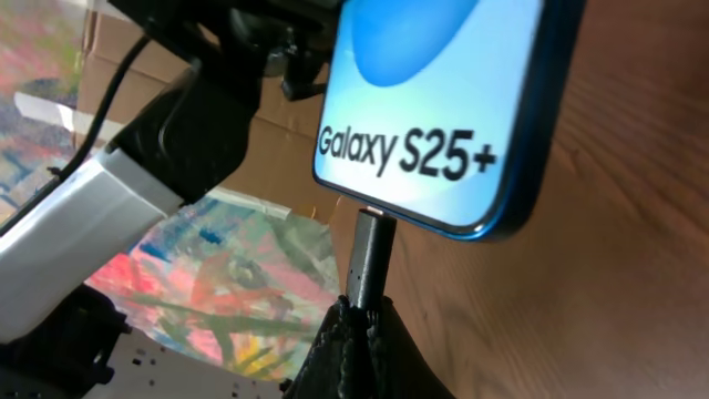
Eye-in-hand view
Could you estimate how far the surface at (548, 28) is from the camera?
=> The depth is 0.063 metres.
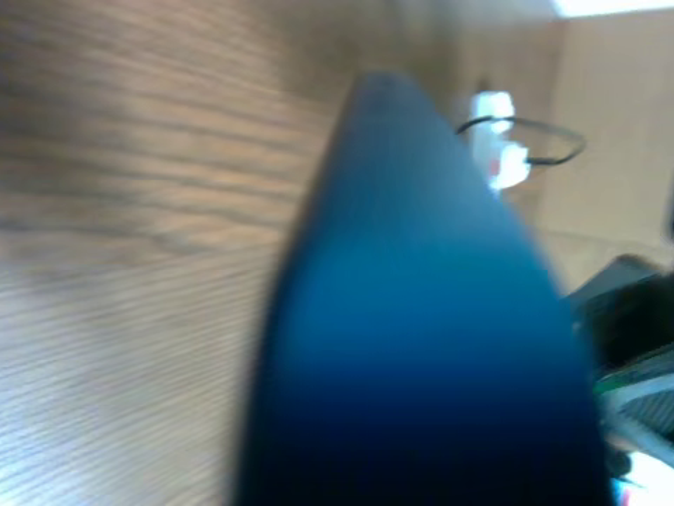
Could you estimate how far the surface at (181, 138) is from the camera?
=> The depth is 0.227 metres.
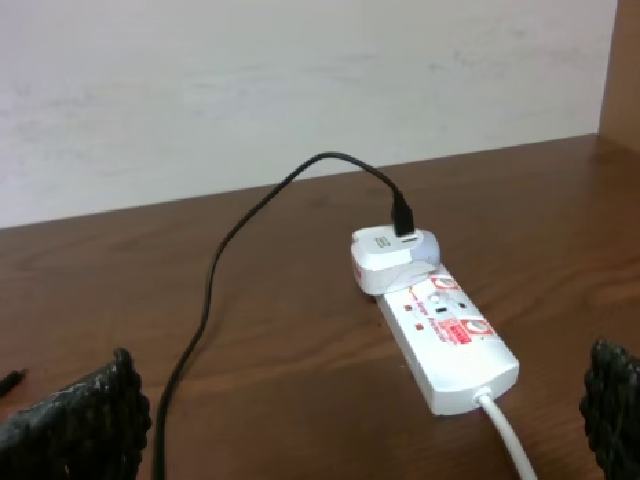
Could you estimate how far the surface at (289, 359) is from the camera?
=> The depth is 0.337 metres.
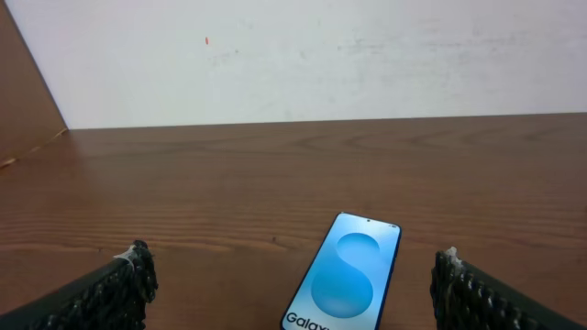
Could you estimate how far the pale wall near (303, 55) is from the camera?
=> The depth is 0.560 metres.
